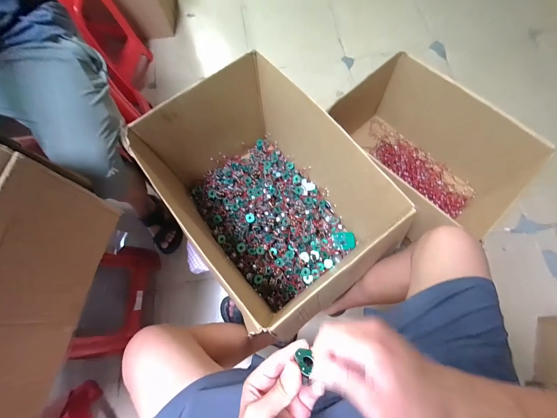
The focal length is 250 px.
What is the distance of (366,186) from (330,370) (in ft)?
1.762

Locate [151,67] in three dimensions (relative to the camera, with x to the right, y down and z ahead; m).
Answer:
(-0.721, -0.801, 1.411)

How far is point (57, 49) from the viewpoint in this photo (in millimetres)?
570

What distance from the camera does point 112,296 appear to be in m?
0.777

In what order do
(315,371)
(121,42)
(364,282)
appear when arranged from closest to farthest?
1. (315,371)
2. (364,282)
3. (121,42)

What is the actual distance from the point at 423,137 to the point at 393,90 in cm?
24.0

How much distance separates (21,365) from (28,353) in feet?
0.053

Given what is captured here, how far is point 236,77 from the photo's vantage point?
76.0 centimetres

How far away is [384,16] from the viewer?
4.843 feet

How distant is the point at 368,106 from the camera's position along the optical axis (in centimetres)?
114.9

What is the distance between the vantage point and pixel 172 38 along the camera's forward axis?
146.7 cm

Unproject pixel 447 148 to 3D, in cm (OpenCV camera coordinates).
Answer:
(68.0, -24.4, 100.1)

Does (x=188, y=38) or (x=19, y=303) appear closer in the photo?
(x=19, y=303)

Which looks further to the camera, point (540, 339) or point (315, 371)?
point (540, 339)

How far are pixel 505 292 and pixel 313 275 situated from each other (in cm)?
82.9

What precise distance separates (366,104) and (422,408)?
1179mm

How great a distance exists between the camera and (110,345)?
78.5 cm

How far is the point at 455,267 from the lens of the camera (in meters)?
0.473

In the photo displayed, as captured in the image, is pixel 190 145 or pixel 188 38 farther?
pixel 188 38

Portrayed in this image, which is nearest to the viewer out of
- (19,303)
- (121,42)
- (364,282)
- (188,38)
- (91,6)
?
(19,303)

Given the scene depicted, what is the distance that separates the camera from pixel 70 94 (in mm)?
559

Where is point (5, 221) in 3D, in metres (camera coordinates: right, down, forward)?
(-0.378, 0.018, 0.346)

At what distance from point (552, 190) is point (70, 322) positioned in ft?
5.215
